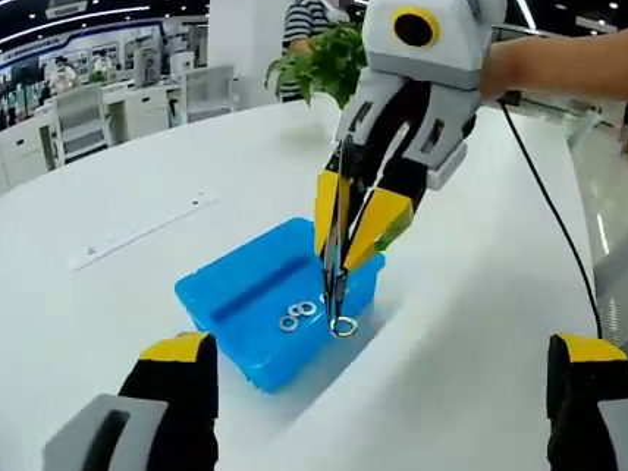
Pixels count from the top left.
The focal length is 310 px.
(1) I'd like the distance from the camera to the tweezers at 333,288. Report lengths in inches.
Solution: 6.7
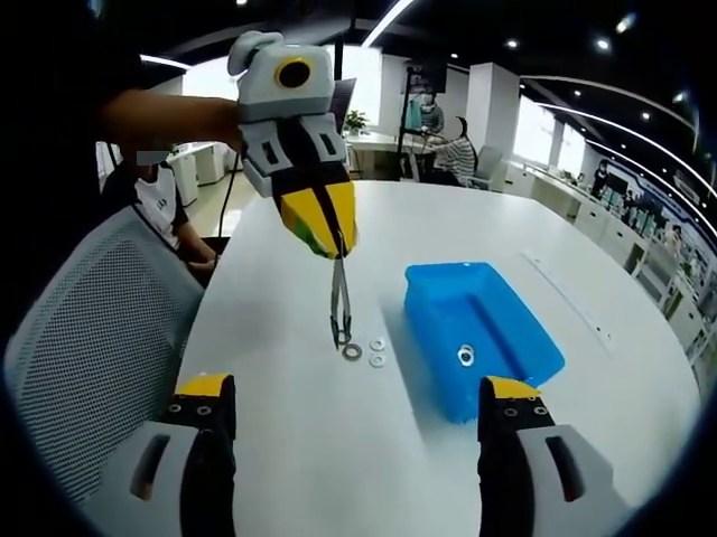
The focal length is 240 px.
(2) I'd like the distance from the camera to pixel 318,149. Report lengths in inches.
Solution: 6.2
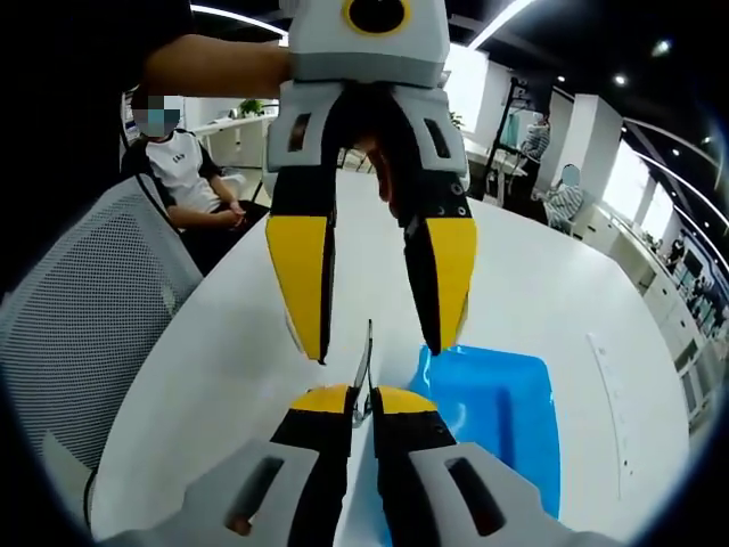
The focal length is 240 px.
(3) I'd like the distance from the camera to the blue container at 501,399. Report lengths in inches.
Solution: 7.2
